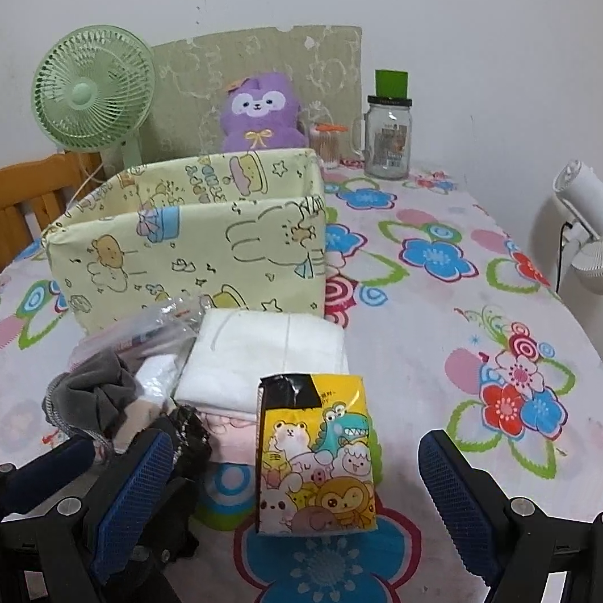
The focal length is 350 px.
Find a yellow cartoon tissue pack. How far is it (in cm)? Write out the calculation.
Pixel: (318, 463)
Edges: (257, 454), (372, 455)
Size in pixels = sqrt((372 - 257)^2 + (455 - 454)^2) = 115 px
Real size: about 4.9 cm
Depth = focal length * real size / size in pixels = 350 * 4.9 / 115 = 14.9 cm
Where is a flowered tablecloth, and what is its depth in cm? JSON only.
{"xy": [497, 301], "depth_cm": 26.8}
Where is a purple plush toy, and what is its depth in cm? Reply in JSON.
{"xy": [261, 116], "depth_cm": 48.2}
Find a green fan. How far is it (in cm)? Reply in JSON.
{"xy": [94, 98], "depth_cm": 35.1}
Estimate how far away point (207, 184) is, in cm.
30.9
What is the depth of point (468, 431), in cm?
18.0
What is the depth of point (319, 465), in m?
0.140
